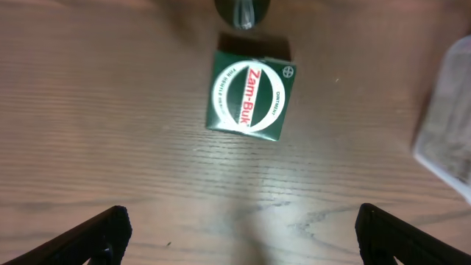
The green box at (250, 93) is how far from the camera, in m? 0.183 m
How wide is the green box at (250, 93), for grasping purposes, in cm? 6.1 cm
